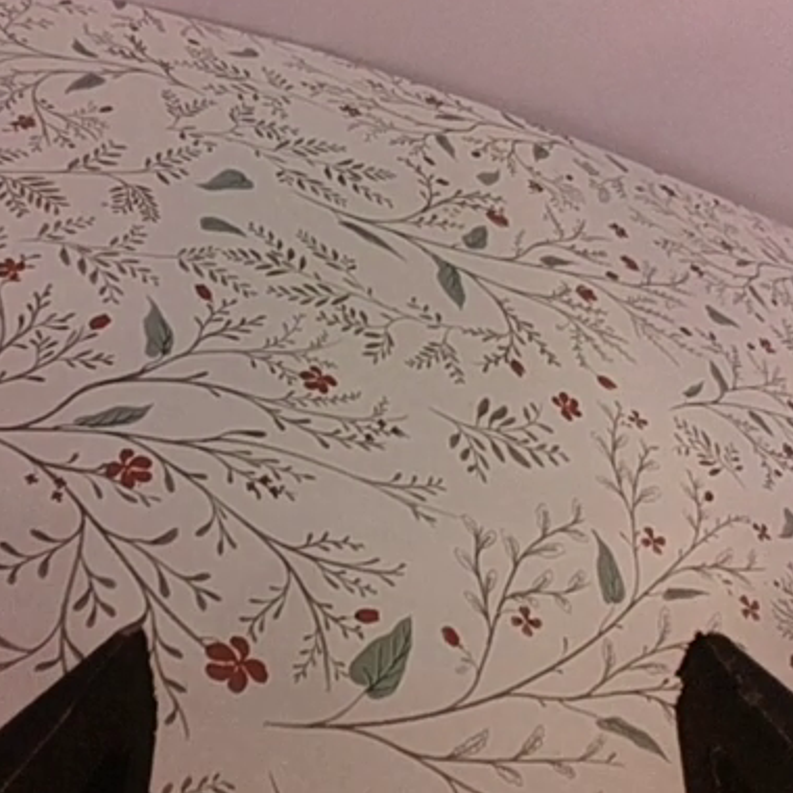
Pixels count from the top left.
The gripper needs to line up with the floral cloth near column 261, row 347; what side-to-side move does that take?
[A] right by 2.6 in [B] left by 2.6 in

B

How far in front of the end effector tip, along its axis, is the floral cloth?
[A] 7.7 in [B] 5.0 in

A

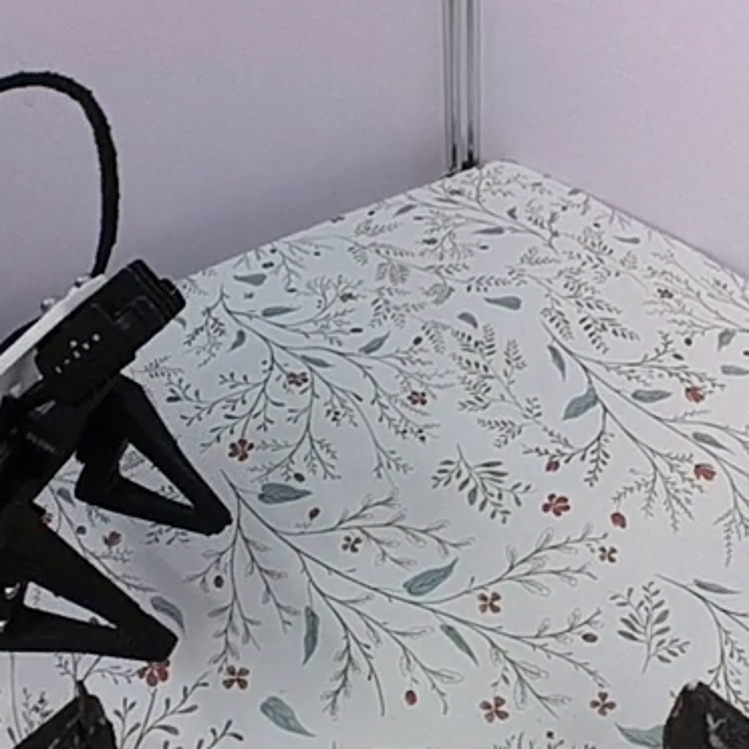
The gripper needs to line up with the floral cloth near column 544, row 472; what side-to-side move does that take?
[A] left by 4.1 in [B] right by 4.1 in

B

How far in front of the end effector tip, along its axis, is the floral cloth?
[A] 11.6 in [B] 118.3 in [C] 25.1 in [D] 54.5 in

A

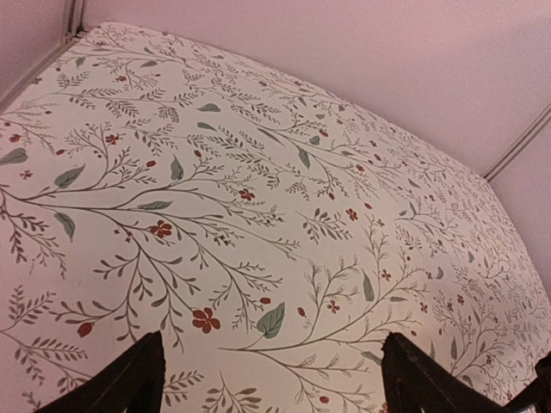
The gripper needs to line up with the floral cloth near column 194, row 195; what side-to-side move does that take?
[A] left by 2.7 in [B] right by 2.7 in

A

How far in front of the end effector tip, along its axis, is the floral cloth?
[A] 6.3 in [B] 3.2 in

A

